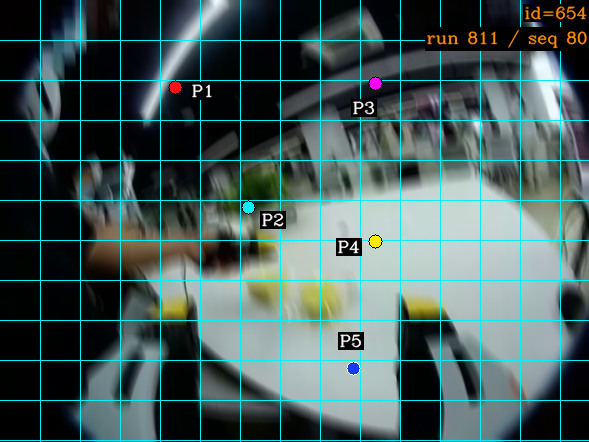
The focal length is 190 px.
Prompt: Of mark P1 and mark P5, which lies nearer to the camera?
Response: mark P5

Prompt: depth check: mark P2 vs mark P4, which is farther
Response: mark P2

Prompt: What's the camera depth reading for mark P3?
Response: around 393.2 centimeters

